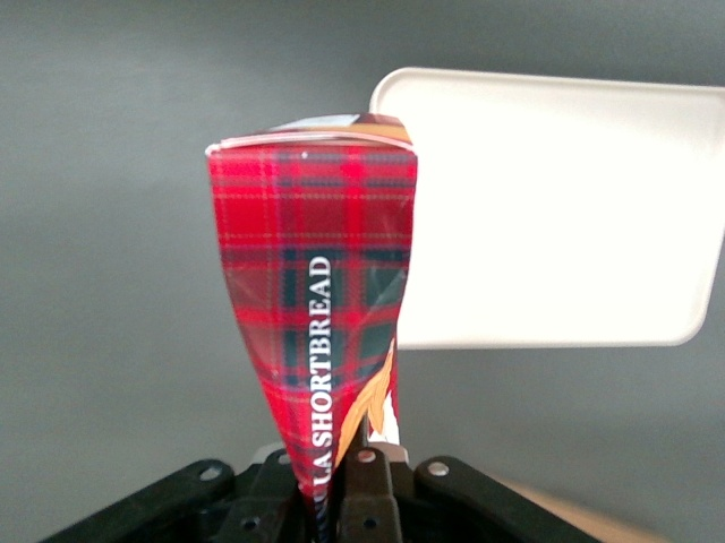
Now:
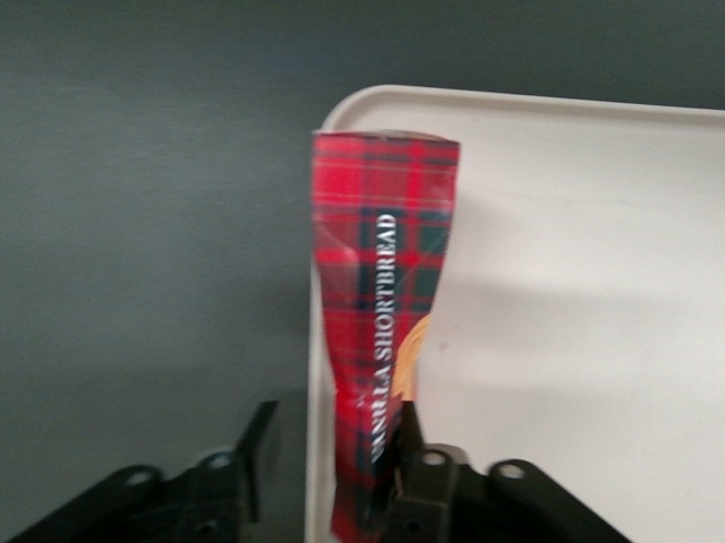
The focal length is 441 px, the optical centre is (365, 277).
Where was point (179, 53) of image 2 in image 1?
[294, 48]
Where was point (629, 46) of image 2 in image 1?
[536, 40]
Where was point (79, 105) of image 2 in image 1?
[243, 78]
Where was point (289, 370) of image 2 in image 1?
hidden
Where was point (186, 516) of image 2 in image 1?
on the gripper
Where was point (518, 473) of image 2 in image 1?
on the gripper
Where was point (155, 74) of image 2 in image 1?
[282, 60]
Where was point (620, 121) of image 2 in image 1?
[530, 82]
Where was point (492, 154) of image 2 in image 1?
[460, 102]
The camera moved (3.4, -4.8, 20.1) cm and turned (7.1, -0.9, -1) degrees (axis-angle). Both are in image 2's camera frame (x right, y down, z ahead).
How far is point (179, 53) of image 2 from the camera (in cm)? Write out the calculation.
Same point in image 1: (294, 48)
Lens distortion: small
Without the rotation = (294, 48) rotated by (-7.1, 0.9, 1) degrees = (308, 113)
Disparity in x = 308 - 179 = 129 px
Pixels from centre = 308 - 365 = -57 px
Depth = (focal length * move right - pixels from centre * move ahead) / disparity = (441 * 3.4 - (-57) * 20.1) / 129 = (1499.4 - (-1145.7)) / 129 = 2645.1 / 129 = 20.5 cm
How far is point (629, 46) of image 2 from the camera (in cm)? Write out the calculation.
Same point in image 1: (536, 40)
Lens distortion: small
Without the rotation = (536, 40) rotated by (-7.1, 0.9, 1) degrees = (538, 108)
Disparity in x = 538 - 629 = -91 px
Pixels from centre = 538 - 365 = 173 px
Depth = (focal length * move right - pixels from centre * move ahead) / disparity = (441 * 3.4 - 173 * 20.1) / (-91) = (1499.4 - 3477.3) / (-91) = -1977.9 / (-91) = 21.7 cm
